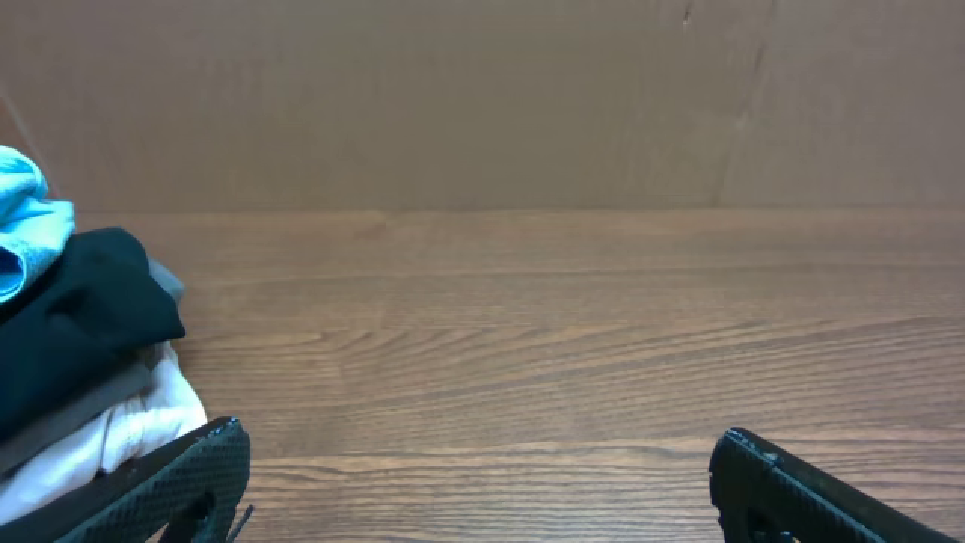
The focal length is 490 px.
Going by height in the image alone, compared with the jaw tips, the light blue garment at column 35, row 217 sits higher.
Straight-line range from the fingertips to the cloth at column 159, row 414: 27.2 cm.
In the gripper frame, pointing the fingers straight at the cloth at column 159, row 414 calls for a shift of 19.0 cm to the left and 12.7 cm down.
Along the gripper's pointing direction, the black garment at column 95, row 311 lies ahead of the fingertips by 13.6 cm.
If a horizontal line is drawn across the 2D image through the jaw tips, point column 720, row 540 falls below it.
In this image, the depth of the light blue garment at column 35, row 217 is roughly 29.6 cm.
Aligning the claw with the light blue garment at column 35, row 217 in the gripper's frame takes 27.4 cm to the left and 2.8 cm down.
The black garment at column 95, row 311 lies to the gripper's left.
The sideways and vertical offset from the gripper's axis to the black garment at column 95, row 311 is 19.2 cm to the left and 5.1 cm down.
